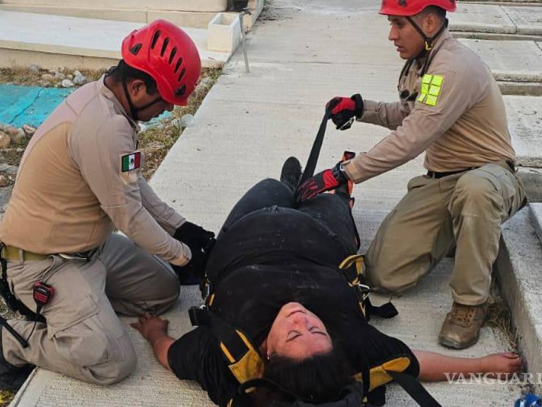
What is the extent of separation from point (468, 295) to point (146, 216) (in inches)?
60.6

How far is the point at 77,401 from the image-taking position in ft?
9.44

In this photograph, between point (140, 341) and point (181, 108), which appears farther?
point (181, 108)

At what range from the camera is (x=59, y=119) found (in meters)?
2.81

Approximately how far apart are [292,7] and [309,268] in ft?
26.0

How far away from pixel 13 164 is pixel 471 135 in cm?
373

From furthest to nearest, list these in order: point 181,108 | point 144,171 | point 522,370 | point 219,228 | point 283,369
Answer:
point 181,108, point 144,171, point 219,228, point 522,370, point 283,369

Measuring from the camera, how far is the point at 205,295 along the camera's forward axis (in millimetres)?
3327

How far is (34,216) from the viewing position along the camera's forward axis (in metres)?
2.94

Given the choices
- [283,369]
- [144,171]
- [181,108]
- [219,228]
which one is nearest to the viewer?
[283,369]

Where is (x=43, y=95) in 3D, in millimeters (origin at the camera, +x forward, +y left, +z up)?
(7079, 2379, 1132)

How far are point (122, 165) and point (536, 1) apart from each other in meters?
7.62

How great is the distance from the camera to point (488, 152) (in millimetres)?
3560

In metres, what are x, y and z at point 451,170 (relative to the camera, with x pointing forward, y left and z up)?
(3.63, -0.95, 0.17)

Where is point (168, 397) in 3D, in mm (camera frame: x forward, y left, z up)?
(2913, 439, -831)

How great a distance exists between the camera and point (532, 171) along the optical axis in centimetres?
436

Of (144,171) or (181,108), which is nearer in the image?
(144,171)

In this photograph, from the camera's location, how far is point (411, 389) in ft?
8.61

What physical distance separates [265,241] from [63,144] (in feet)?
3.23

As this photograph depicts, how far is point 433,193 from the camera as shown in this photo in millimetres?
3641

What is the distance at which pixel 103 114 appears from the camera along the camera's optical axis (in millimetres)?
2758

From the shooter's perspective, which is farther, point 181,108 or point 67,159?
point 181,108

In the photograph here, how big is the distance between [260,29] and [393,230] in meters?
5.81
